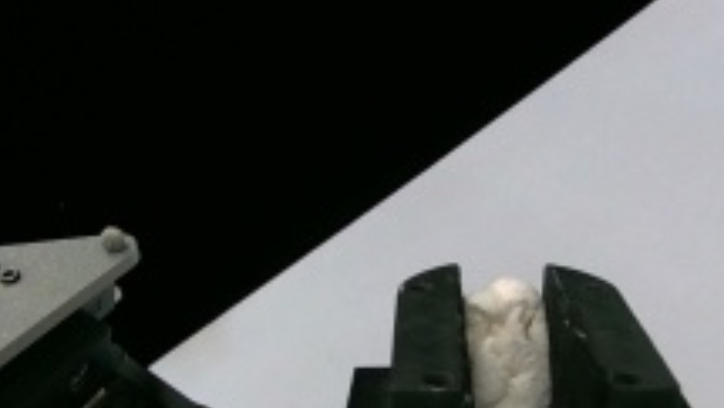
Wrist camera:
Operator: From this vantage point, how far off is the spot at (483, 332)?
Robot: roughly 4 inches
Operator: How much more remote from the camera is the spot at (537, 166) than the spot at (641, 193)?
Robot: roughly 3 inches
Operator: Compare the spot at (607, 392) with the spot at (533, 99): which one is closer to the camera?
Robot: the spot at (607, 392)
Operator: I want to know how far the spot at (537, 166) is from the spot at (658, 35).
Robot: roughly 5 inches
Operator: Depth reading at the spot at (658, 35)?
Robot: roughly 19 inches
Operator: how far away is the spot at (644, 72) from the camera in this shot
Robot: roughly 17 inches
